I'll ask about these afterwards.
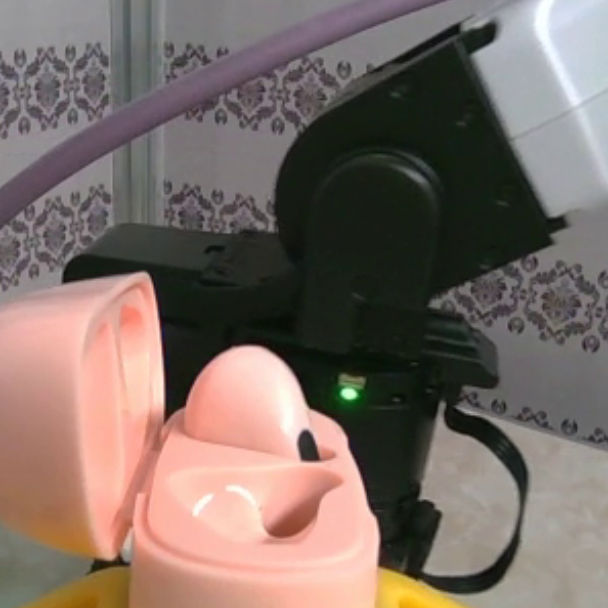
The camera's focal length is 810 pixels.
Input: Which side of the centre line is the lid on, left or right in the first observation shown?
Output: Left.
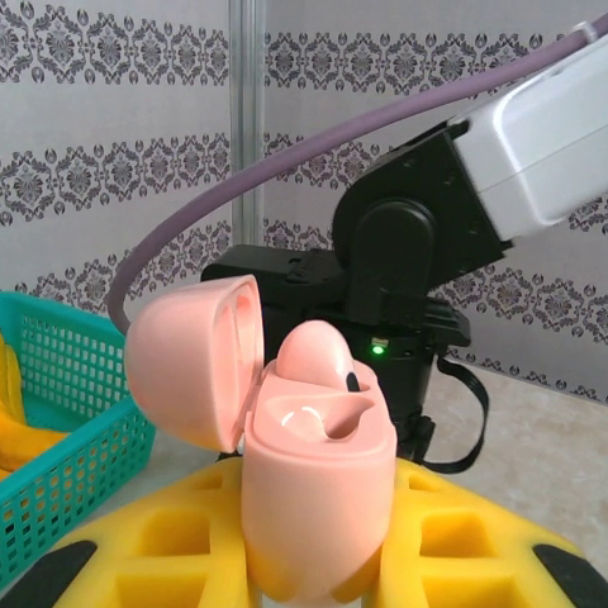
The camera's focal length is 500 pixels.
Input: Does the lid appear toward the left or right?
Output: Left.
